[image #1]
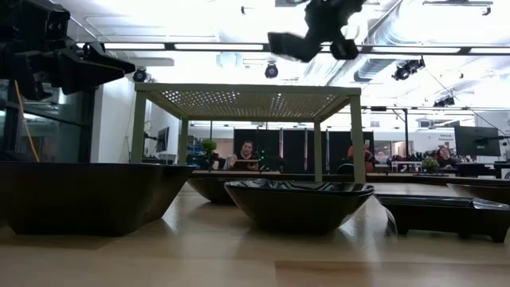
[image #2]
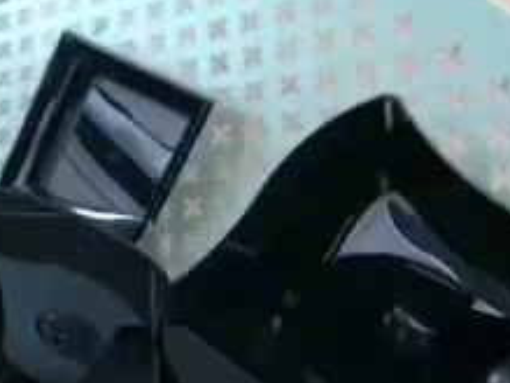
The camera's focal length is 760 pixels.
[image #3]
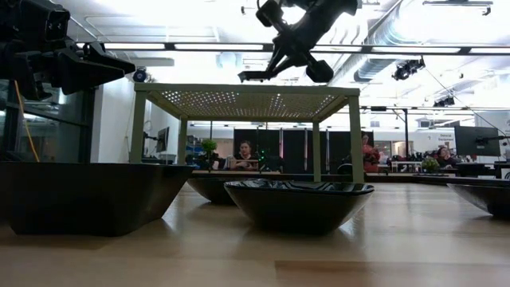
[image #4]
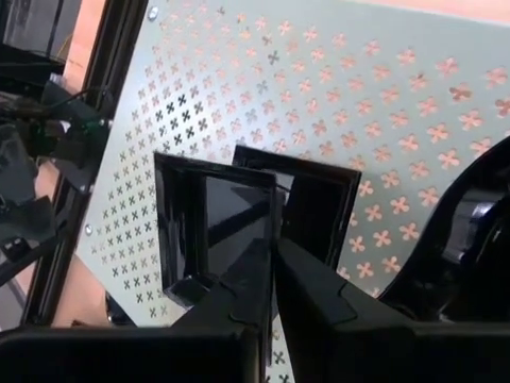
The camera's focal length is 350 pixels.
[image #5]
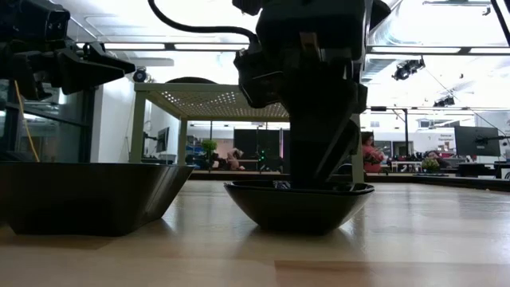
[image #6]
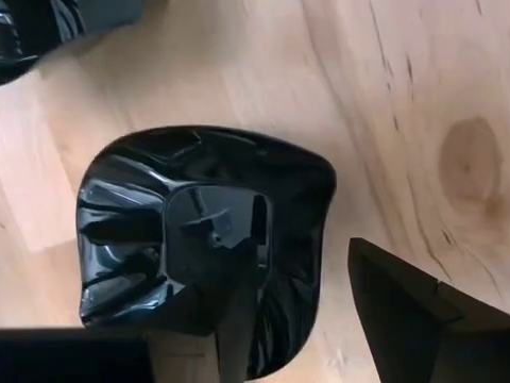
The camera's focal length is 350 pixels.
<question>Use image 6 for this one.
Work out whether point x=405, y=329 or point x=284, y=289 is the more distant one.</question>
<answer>point x=284, y=289</answer>
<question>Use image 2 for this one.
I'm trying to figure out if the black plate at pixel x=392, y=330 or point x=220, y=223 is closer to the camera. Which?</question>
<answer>the black plate at pixel x=392, y=330</answer>
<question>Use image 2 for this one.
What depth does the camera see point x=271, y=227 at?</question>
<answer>207 mm</answer>
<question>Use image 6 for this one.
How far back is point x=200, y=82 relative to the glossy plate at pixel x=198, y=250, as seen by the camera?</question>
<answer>23 mm</answer>
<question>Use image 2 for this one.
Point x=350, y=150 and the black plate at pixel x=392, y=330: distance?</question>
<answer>45 mm</answer>
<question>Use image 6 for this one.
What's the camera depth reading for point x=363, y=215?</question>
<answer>112 mm</answer>
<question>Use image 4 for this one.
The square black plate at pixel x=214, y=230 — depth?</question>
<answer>127 mm</answer>
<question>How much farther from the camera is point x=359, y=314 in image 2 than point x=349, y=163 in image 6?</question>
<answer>87 mm</answer>
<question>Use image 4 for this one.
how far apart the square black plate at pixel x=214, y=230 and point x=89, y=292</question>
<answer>508 mm</answer>
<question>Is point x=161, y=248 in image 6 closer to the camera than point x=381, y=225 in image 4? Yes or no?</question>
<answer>yes</answer>
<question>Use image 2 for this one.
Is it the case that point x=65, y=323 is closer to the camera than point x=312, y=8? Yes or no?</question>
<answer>yes</answer>
